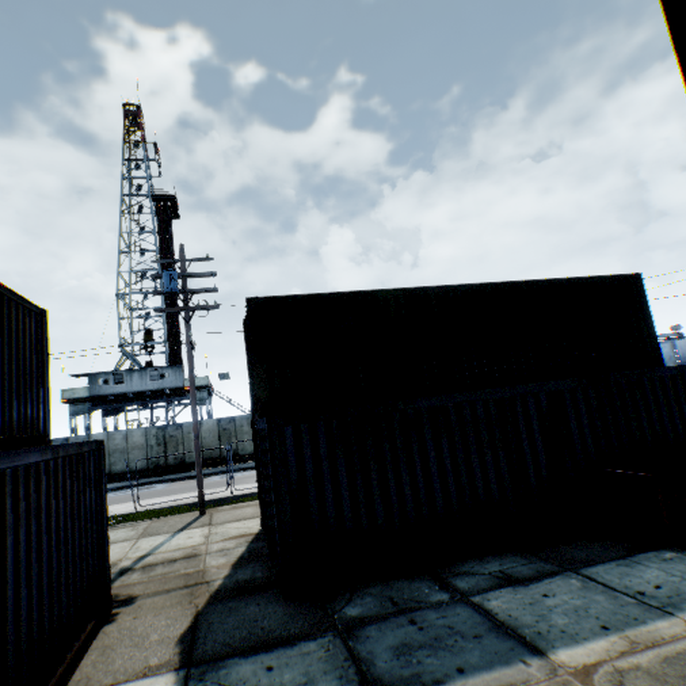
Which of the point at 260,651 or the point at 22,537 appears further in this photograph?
the point at 260,651

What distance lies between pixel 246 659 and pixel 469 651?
2.80 m

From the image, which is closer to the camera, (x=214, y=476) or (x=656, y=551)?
(x=656, y=551)

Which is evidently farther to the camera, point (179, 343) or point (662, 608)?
point (179, 343)

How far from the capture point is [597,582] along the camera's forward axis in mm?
6675

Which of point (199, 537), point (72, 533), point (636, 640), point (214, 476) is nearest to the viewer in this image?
point (636, 640)

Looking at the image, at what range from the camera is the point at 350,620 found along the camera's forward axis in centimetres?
630

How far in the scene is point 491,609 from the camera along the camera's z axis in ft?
20.3

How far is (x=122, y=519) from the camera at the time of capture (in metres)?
15.6

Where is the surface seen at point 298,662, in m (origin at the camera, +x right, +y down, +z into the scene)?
(-0.56, 3.95, 5.37)

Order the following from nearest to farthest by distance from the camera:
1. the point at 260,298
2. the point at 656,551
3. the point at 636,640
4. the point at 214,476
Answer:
the point at 636,640
the point at 656,551
the point at 260,298
the point at 214,476

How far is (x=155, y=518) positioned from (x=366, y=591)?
10.9 meters

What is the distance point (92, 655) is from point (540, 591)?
21.5 ft

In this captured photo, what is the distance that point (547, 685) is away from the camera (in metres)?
4.53

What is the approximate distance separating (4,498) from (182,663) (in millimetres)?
3194

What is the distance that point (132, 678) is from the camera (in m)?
5.38

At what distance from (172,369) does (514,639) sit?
3297cm

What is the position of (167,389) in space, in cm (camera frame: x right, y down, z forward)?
(-1426, 378, 3435)

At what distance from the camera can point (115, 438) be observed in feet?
95.7

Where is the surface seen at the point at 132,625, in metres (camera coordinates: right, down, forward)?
(-3.42, 4.57, 6.87)

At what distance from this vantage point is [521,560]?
780cm

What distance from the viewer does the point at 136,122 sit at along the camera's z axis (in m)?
42.6

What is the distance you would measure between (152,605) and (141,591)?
2.95 feet
